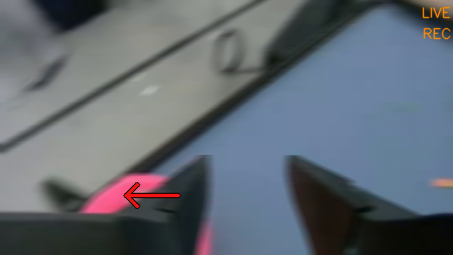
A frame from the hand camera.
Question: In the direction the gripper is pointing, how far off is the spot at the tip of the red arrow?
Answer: Only counting the approach direction, the spot at the tip of the red arrow is forward of the fingertip plane by 13.8 cm.

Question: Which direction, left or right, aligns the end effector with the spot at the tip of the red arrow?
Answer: The spot at the tip of the red arrow is positioned to the gripper's left.

